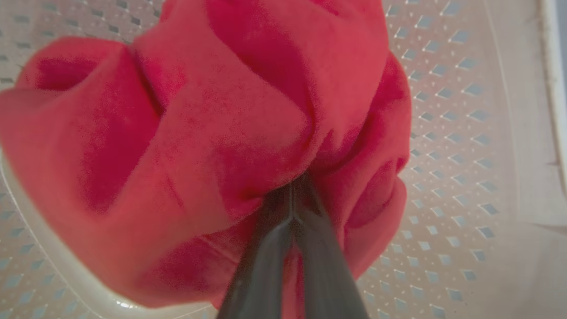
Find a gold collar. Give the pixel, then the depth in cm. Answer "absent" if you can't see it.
absent

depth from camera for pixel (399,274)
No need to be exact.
about 17cm

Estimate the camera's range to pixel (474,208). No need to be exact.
about 15cm

